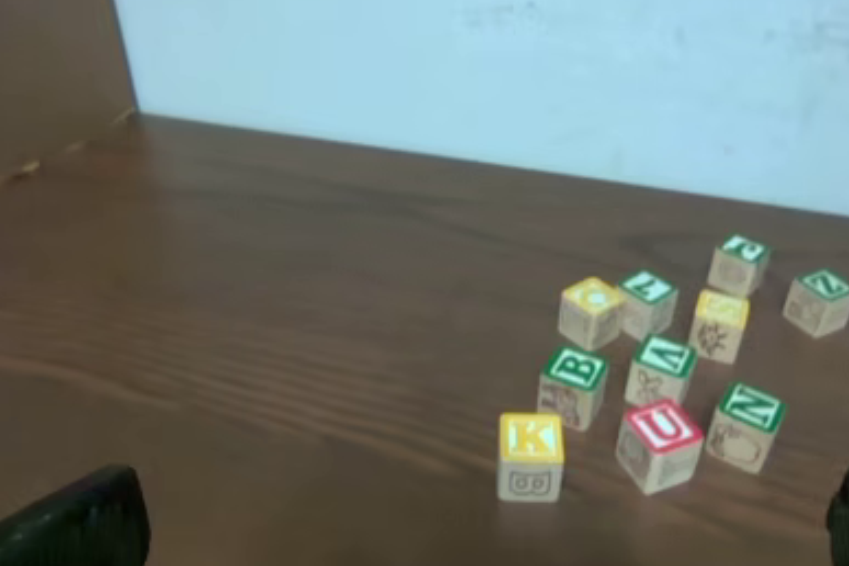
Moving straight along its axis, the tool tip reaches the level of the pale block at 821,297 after 32.3 cm.
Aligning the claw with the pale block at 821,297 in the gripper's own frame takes 21.4 cm to the right and 15.0 cm down.
